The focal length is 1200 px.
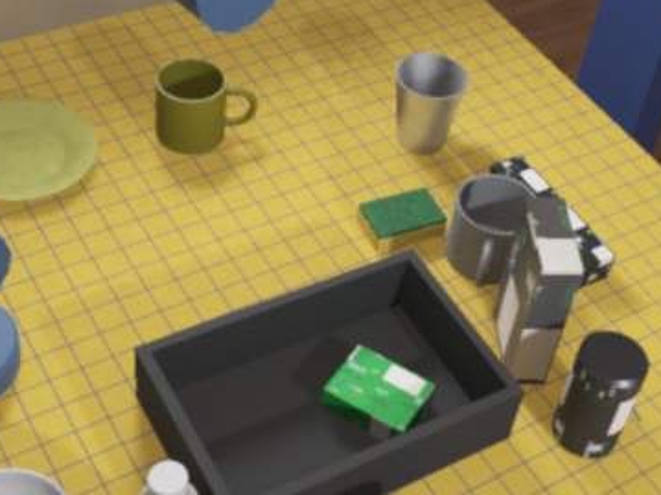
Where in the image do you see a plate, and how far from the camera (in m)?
(19, 149), 1.373 m

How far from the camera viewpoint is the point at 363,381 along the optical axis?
1.156m

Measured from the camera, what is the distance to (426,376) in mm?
1205

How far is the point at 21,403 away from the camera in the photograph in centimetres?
114.5

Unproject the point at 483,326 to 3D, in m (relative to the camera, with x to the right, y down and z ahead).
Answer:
(0.161, 0.083, 1.260)

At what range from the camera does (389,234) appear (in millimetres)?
1302

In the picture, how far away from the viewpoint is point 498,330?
1247 millimetres

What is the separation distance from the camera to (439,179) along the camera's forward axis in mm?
1410

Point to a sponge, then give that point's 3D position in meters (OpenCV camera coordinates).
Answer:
(402, 219), at (0.079, -0.030, 1.319)

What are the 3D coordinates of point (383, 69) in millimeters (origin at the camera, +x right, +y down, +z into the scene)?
(69, -231, 1545)

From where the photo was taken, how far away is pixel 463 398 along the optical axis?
46.84 inches

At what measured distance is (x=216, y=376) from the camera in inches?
46.55
